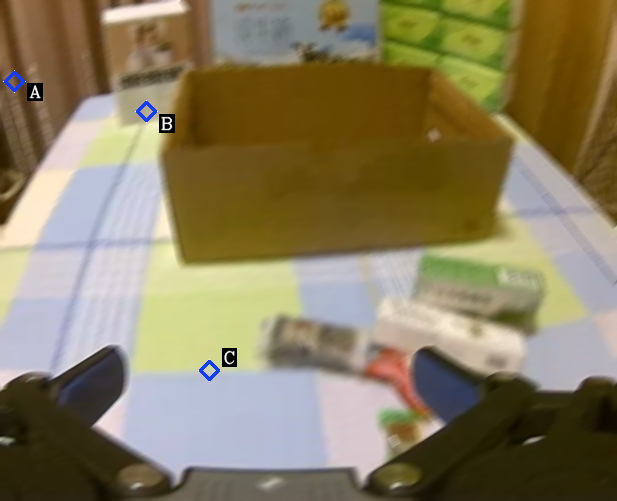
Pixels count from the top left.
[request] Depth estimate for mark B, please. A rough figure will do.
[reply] Roughly 0.67 m.
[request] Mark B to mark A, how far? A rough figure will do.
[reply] Approximately 1.14 m.
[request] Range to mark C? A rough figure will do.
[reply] It's roughly 0.34 m from the lens.
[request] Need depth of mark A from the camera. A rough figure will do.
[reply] Around 1.31 m.
